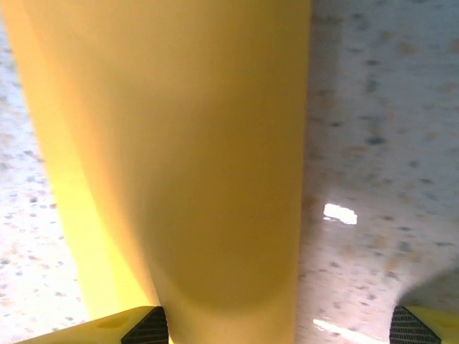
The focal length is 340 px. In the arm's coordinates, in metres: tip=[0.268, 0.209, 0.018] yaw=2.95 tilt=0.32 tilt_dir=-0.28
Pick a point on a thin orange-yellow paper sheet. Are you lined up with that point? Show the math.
Thin orange-yellow paper sheet: pixel (212, 253)
Spot straight below the gripper: (283, 312)
Gap right in the image ~ -0.016 m
Gap up in the image ~ 0.022 m
Image right, in the arm's axes = (cos(yaw), sin(yaw)) = (cos(2.95), sin(2.95)) = (-0.982, 0.190)
Image up, in the arm's axes = (-sin(yaw), cos(yaw)) = (-0.190, -0.982)
Move = gap right * image right + gap up * image up = -0.016 * (-0.982, 0.190) + 0.022 * (-0.190, -0.982) = (0.012, -0.025) m
Goal = tip + move = (0.268, 0.209) + (0.012, -0.025) = (0.280, 0.184) m
Distance to move = sqrt(0.012**2 + (-0.025)**2) = 0.028 m
Lined up (within 0.02 m)? 0.028 >= 0.02, so no
